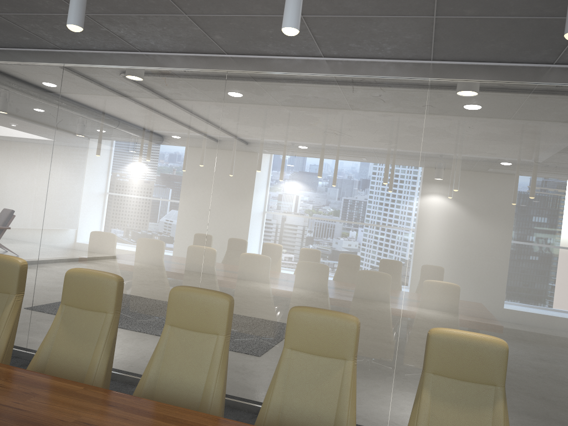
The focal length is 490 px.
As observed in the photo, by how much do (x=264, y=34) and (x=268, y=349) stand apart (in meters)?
2.93

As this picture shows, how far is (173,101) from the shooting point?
5.18 metres

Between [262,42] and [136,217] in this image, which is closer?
[262,42]

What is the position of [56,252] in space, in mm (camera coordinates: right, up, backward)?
(-2529, -435, -5476)

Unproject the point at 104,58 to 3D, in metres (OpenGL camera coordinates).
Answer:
(-1.97, 1.70, -5.40)

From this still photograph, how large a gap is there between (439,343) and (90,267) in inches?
156

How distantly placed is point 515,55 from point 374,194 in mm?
1647

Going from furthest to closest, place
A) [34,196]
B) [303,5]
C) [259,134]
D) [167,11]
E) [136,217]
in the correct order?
[34,196]
[136,217]
[259,134]
[167,11]
[303,5]

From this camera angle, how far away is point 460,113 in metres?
4.41

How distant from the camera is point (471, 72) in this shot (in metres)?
4.38

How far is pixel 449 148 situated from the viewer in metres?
4.43

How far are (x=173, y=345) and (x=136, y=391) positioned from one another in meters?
0.35

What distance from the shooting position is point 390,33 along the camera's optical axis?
13.0ft

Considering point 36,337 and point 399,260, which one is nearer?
point 399,260

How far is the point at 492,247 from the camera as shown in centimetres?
429

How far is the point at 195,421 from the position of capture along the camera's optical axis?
92.4 inches

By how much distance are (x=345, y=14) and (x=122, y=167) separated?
2.90m

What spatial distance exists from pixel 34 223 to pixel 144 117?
179cm

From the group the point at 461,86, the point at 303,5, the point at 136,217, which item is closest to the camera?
the point at 303,5

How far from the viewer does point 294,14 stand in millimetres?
1891

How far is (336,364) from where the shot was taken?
2826mm

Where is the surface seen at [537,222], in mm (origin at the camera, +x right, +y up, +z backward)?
(2165, -83, -4205)
